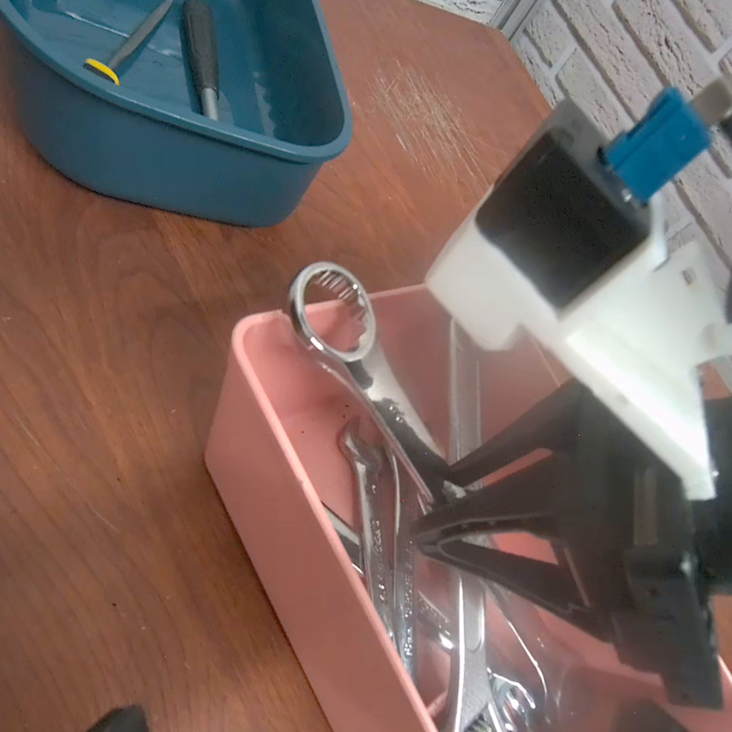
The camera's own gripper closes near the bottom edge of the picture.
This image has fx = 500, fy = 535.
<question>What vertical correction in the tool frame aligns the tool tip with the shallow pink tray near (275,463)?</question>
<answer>0.3 centimeters up.</answer>
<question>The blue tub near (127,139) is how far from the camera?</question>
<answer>Roughly 22.0 centimeters.</answer>
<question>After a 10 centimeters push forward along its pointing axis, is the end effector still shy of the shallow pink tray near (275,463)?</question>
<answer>No.</answer>
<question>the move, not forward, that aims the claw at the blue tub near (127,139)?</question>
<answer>11.6 centimeters left; 9.6 centimeters up.</answer>
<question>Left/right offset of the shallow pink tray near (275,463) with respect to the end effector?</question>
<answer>3.8 centimeters left.</answer>
